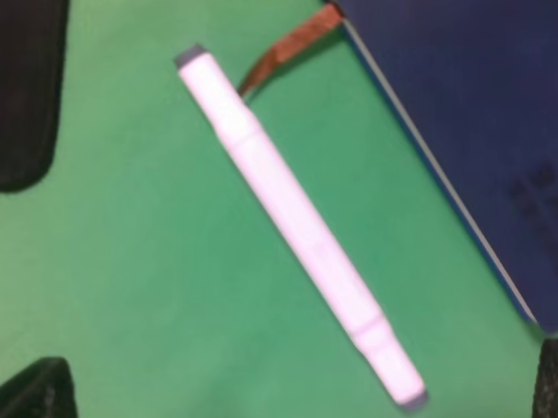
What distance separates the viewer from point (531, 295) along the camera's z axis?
227 mm

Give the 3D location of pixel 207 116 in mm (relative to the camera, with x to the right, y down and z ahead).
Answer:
(-26, -34, 221)

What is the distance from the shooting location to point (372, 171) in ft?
0.775

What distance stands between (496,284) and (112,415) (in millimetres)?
163

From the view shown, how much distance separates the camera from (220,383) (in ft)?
0.779

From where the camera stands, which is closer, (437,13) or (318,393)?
(437,13)

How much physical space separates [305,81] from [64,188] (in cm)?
10.0

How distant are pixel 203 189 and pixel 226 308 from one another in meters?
0.048

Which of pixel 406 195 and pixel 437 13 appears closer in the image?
pixel 437 13

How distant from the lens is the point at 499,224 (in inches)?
8.84

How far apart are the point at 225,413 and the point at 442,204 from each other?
121 mm

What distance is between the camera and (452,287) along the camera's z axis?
242 mm

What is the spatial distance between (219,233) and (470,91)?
0.109 metres

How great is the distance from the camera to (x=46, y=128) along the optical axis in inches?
8.71

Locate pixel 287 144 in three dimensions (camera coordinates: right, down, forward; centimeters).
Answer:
(0.3, -2.5, 23.2)

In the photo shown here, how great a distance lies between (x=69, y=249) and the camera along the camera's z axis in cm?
22.9

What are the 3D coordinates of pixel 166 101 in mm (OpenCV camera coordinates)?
(-43, -41, 228)

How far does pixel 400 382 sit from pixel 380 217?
64 mm

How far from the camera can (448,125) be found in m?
0.221

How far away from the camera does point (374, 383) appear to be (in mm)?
242
